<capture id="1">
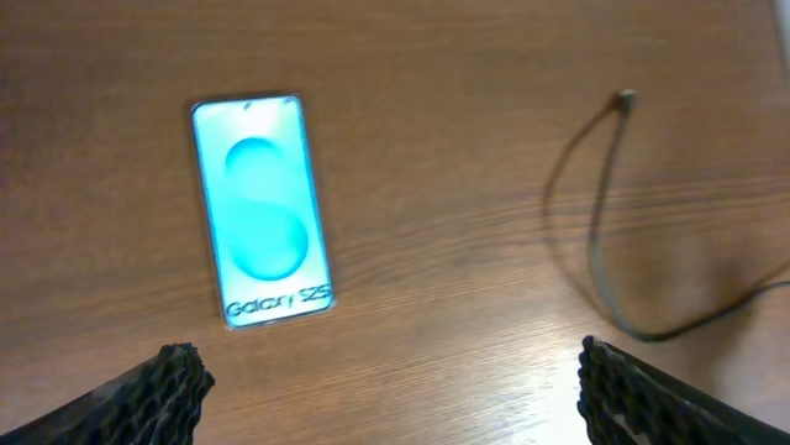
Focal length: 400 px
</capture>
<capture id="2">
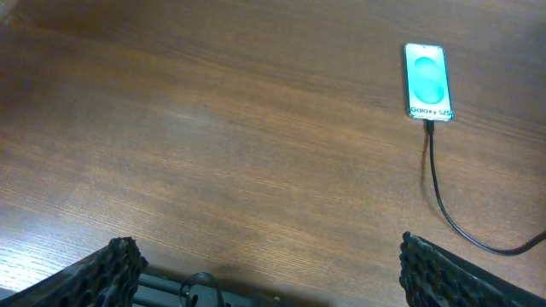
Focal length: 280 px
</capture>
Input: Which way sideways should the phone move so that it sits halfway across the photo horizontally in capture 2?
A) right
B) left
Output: B
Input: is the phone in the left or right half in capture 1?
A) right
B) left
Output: B
